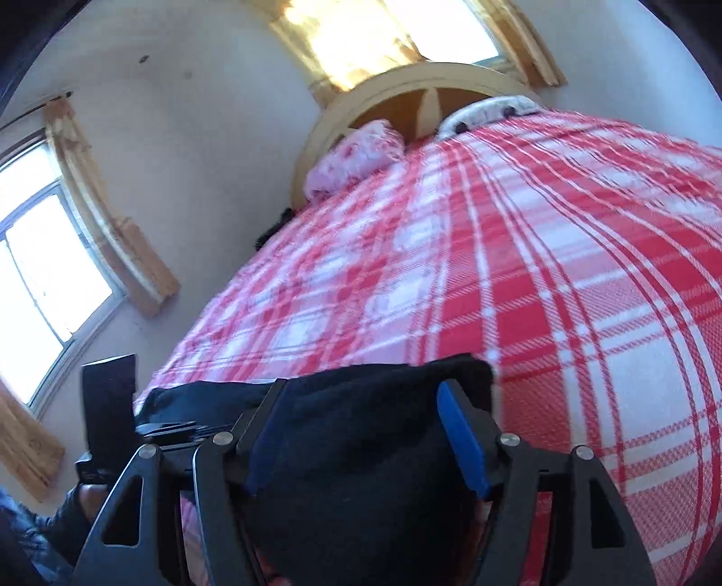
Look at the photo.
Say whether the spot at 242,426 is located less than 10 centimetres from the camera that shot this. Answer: Yes.
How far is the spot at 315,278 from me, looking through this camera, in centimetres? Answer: Roughly 46.6 centimetres.
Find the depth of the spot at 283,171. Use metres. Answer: Depth: 1.831 metres.
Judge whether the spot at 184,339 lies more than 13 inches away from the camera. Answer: Yes.
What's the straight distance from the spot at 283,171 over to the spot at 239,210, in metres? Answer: That's roughly 0.569 metres.
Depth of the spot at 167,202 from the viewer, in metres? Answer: Around 1.492 metres.
